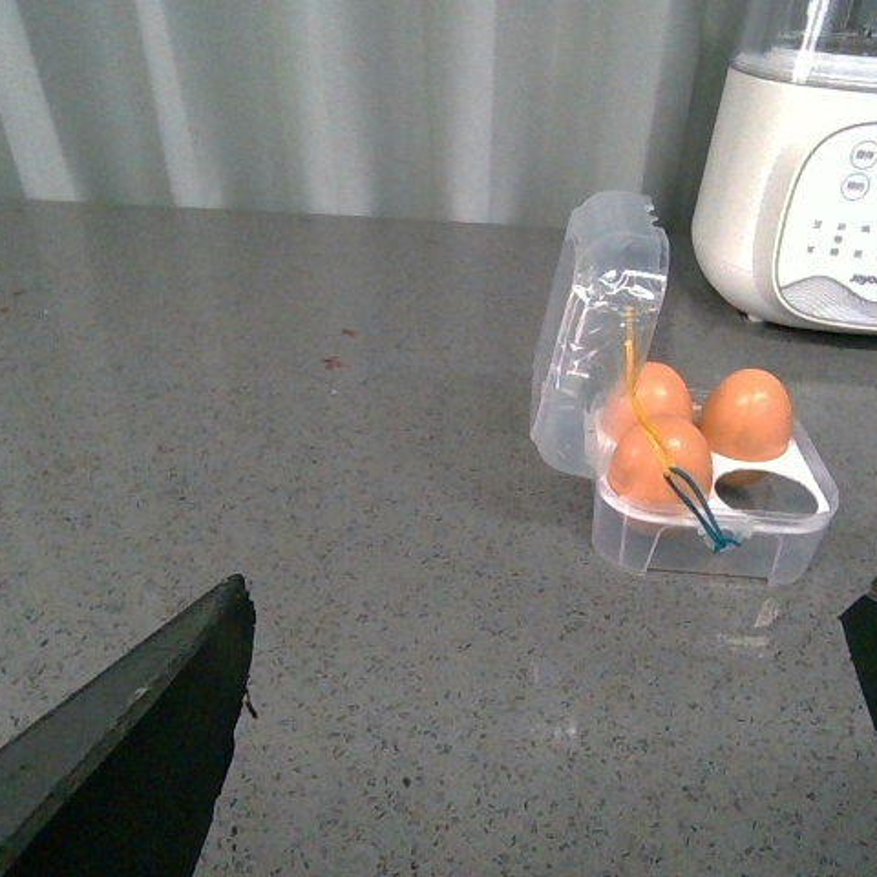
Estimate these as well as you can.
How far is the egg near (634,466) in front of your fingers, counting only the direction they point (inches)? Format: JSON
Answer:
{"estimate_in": 6.8}
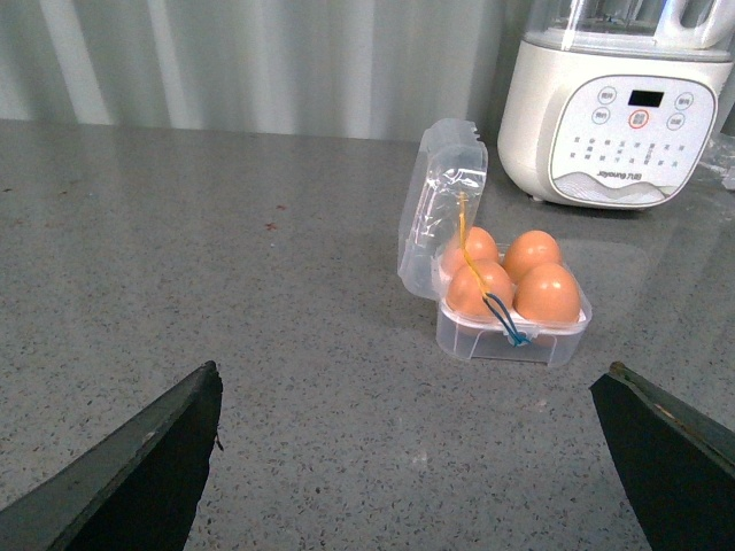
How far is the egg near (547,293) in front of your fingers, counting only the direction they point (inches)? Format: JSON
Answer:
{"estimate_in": 6.7}
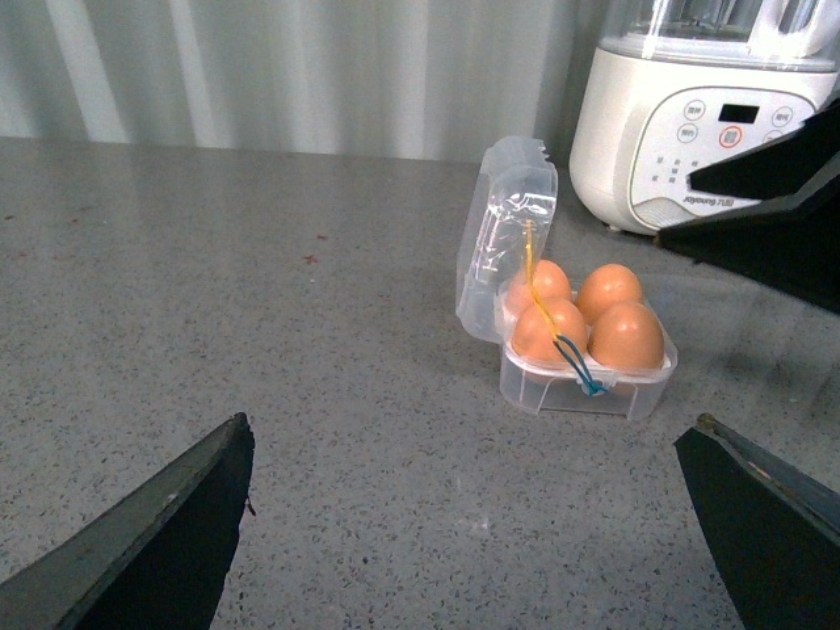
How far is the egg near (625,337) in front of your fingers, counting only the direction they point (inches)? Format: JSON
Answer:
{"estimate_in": 6.7}
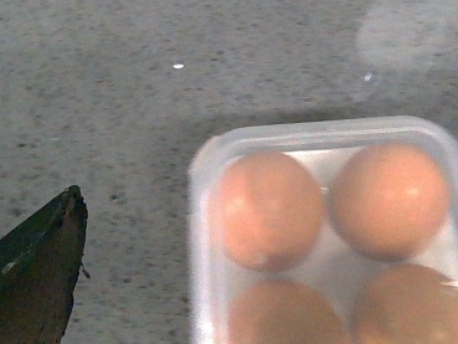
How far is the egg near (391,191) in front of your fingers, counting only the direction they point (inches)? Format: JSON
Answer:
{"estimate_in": 2.0}
